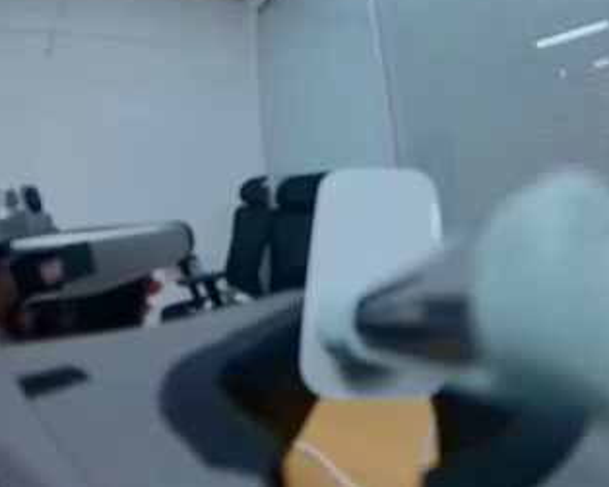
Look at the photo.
the surface at 132,183 / the surface at 235,280 distance (meters): 0.84
sensor-to-surface at 235,280 distance (meters): 1.82
the surface at 132,183 z-depth (meters): 1.70
spatial distance the surface at 161,148 to the surface at 214,125 (meters): 0.37
the surface at 284,198 to the surface at 534,4 straight line (meters): 1.23
the surface at 284,198/the surface at 214,125 farther from lens: surface at 214,125
viewer distance to the surface at 534,4 (meters): 0.41
